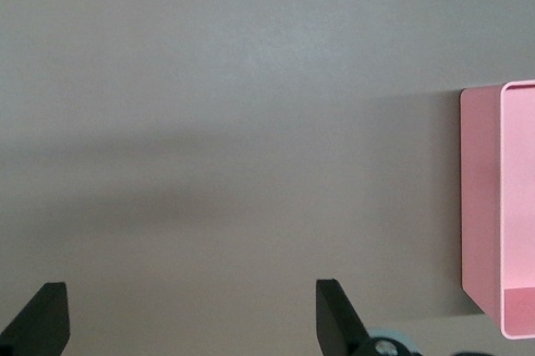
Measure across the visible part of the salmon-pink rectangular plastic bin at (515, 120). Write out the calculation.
Actual span ≈ 32.9 cm
Edge pixels: (514, 82), (514, 338)
Span in the image = 338 − 82 = 256 px
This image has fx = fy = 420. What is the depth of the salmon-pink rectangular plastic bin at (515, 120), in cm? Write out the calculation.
Depth = focal length × actual span ÷ span in the image = 420 × 32.9 ÷ 256 = 54.0 cm
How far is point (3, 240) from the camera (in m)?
0.602
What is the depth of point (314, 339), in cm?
62.3
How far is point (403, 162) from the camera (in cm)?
59.4
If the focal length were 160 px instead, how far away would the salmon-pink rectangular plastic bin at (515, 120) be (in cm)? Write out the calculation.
Depth = focal length × actual span ÷ span in the image = 160 × 32.9 ÷ 256 = 20.6 cm
